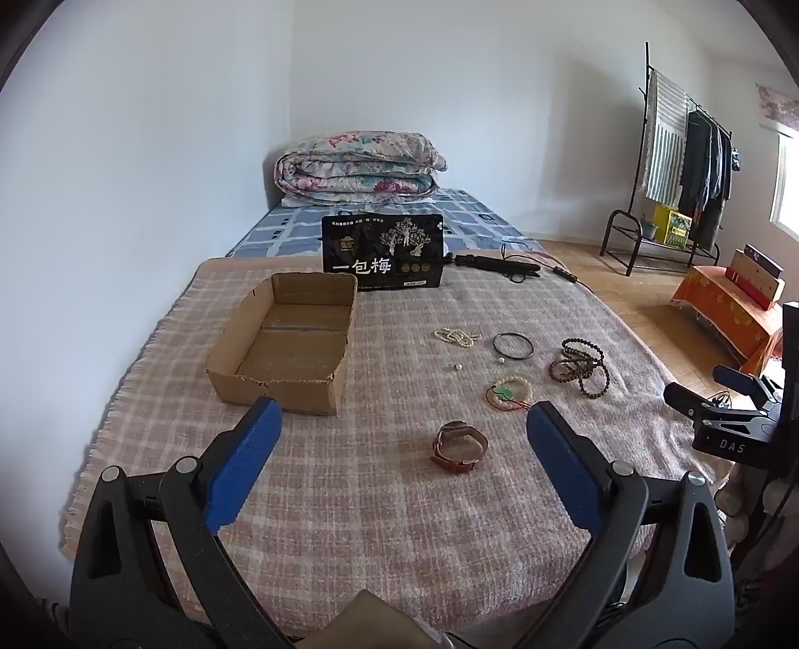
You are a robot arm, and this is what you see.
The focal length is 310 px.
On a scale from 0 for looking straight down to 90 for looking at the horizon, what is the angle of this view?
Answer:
54 deg
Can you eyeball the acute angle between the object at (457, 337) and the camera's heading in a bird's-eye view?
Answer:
72 deg
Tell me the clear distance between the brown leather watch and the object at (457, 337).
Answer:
172 mm
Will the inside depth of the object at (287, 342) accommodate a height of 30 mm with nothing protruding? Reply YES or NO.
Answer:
YES
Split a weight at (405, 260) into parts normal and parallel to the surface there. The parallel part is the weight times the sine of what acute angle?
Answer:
73 deg
